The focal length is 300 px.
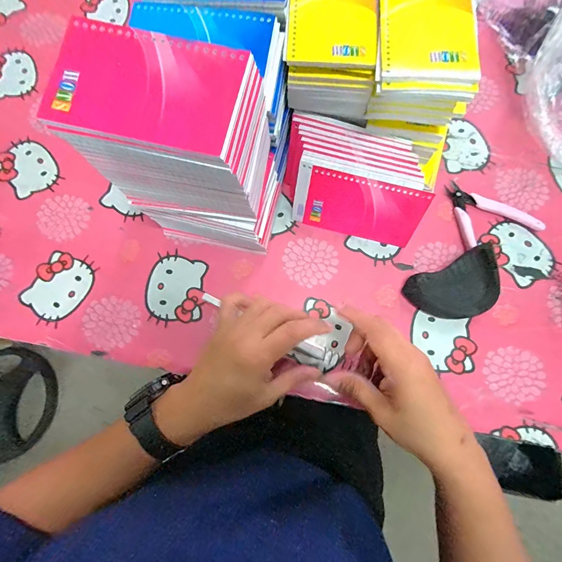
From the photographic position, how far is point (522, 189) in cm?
37.9

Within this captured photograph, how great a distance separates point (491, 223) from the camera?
37.1cm

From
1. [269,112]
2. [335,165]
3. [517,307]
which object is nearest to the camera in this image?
[269,112]

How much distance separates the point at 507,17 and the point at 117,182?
1.893 ft

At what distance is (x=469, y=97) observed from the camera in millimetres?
247

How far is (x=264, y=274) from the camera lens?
36.5 centimetres

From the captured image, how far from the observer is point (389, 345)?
23.4 cm

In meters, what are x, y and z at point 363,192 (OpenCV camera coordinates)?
(0.091, -0.096, 0.324)

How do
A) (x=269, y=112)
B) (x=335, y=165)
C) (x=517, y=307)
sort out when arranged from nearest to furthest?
1. (x=269, y=112)
2. (x=335, y=165)
3. (x=517, y=307)

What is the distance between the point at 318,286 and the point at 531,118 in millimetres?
347

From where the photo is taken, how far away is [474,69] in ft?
0.800

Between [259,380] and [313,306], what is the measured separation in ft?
0.474

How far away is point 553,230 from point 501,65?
25.3 centimetres

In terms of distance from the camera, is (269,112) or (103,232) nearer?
(269,112)

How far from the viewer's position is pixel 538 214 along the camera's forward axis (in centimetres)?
37.3

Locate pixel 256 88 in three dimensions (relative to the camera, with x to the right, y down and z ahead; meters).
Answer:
(-0.018, -0.142, 0.221)

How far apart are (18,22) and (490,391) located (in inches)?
32.36

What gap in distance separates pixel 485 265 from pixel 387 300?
11.4cm

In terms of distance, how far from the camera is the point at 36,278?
0.369m

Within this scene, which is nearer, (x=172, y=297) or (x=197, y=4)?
(x=197, y=4)

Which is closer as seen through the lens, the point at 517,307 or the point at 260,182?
the point at 260,182

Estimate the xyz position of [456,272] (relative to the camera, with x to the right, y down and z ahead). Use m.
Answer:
(0.204, -0.009, 0.342)

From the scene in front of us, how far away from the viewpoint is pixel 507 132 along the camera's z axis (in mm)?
398
